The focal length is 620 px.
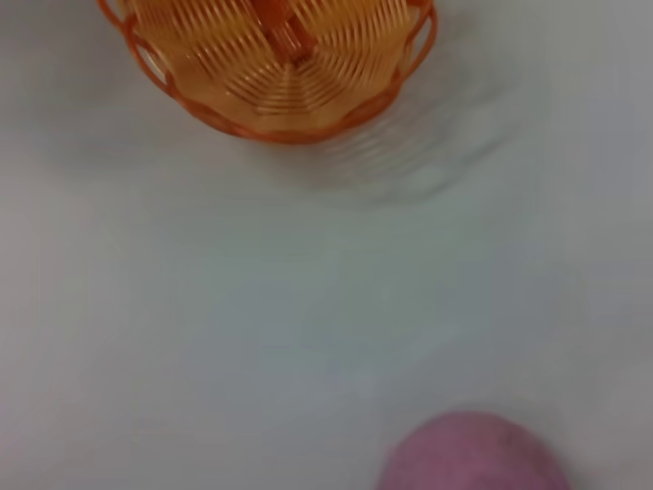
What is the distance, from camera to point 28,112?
11.27 inches

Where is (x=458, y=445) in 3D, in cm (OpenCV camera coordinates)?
(4.4, 7.0, 22.0)

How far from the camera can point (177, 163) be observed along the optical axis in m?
0.272

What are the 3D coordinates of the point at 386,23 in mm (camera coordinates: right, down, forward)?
(22, -93, 258)

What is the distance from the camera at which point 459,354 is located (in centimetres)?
24.1

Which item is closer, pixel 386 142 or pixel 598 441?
pixel 598 441

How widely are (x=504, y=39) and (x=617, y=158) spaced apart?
7.3 centimetres

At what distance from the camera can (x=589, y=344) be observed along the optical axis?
0.785 ft

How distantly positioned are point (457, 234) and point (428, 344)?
0.047 m

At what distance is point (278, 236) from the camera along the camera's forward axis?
0.849ft

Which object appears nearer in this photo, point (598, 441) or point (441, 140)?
point (598, 441)

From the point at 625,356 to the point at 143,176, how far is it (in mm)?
210

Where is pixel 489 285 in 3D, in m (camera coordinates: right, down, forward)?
(0.063, 0.015, 0.248)

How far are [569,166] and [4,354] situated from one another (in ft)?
0.801

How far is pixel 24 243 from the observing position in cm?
26.5

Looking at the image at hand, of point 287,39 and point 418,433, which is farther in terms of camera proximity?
point 287,39

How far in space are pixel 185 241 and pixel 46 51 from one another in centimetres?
12.1

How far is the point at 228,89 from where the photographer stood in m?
0.261

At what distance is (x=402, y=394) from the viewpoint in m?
0.238

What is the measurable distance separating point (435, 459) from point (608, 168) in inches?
5.45

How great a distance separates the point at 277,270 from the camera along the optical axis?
0.255m
